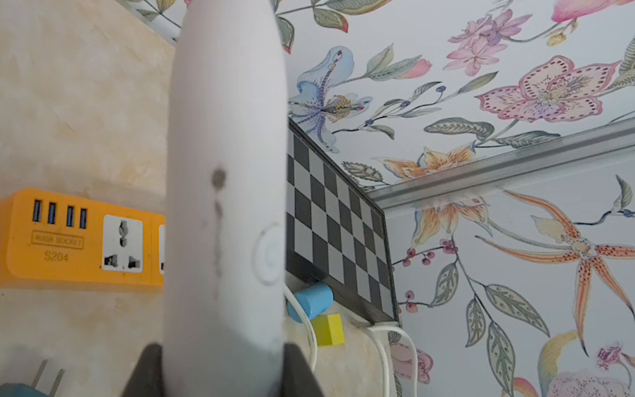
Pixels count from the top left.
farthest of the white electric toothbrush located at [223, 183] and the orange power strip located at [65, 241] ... The orange power strip
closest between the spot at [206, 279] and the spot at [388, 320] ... The spot at [206, 279]
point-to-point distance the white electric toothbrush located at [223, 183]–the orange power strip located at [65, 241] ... 223 mm
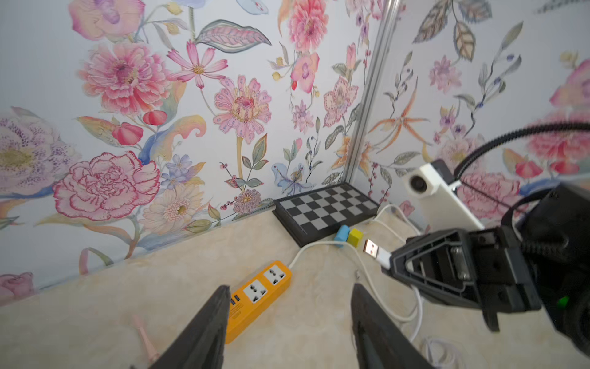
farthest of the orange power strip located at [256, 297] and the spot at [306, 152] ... The spot at [306, 152]
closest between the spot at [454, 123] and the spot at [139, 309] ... The spot at [139, 309]
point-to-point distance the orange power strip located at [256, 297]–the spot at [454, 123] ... 675 mm
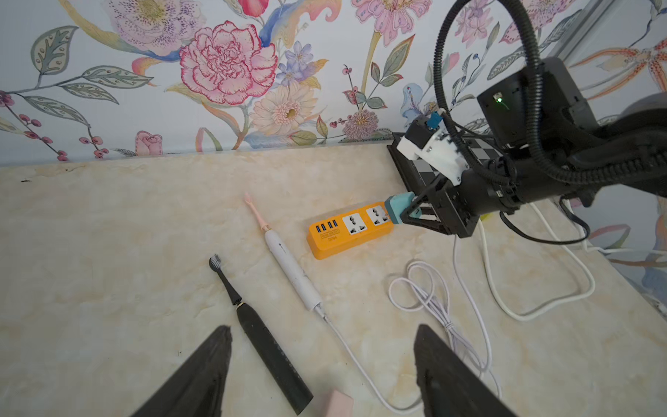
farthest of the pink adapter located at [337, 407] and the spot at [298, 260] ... The spot at [298, 260]
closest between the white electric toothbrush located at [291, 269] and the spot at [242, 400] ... The spot at [242, 400]
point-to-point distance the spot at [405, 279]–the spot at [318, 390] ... 195 mm
